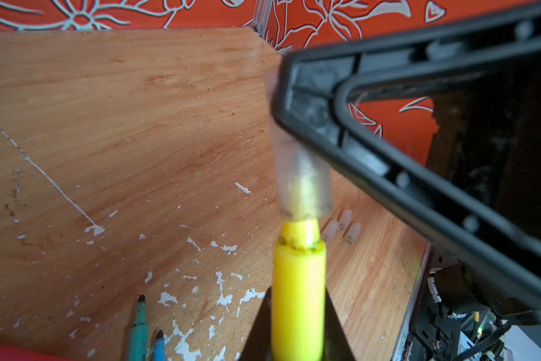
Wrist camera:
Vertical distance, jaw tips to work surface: 7.3 inches.
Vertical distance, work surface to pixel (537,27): 11.3 inches.
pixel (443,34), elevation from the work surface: 11.0 inches.
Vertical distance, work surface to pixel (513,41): 11.2 inches.
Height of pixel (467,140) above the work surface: 10.3 inches.
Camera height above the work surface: 11.2 inches.
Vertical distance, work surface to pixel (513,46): 11.1 inches.
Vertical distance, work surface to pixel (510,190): 10.4 inches.
